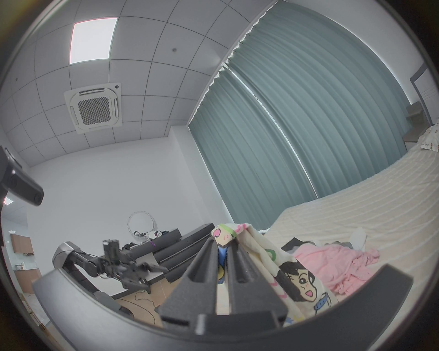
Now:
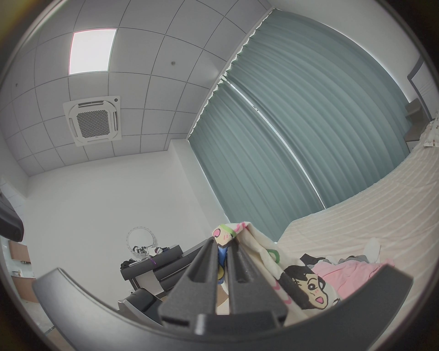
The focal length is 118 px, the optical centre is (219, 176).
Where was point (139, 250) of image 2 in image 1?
[139, 235]
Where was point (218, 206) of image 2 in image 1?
[216, 192]
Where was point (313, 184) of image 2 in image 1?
[308, 174]
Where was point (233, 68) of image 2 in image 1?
[235, 56]
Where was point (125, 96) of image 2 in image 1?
[126, 82]
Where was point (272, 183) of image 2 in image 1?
[269, 171]
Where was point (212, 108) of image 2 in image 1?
[213, 95]
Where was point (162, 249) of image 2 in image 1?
[161, 233]
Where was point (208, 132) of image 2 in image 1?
[208, 119]
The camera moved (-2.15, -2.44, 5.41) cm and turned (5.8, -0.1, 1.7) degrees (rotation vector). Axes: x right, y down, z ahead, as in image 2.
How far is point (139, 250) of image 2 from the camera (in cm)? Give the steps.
Same point in image 1: (139, 235)
Lens distortion: too large to triangulate
Depth ≈ 152.0 cm
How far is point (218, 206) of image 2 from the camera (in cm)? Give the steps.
Same point in image 1: (216, 192)
Lens distortion: small
Without the rotation = (216, 192) rotated by (-5.8, 0.1, -1.7) degrees = (217, 204)
Shift in y = 204 - 206 = -2 px, too small to triangulate
Depth ≈ 243.5 cm
